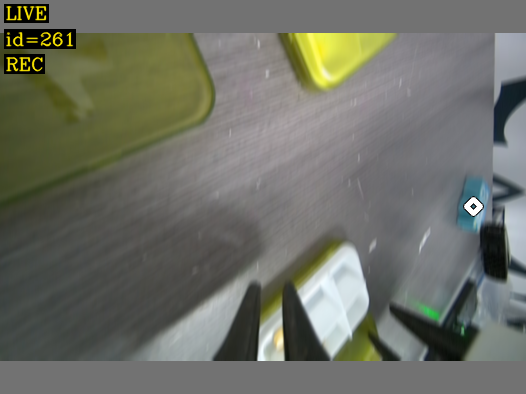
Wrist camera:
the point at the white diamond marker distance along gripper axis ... 16.8cm
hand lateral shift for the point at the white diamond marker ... right 30.1cm
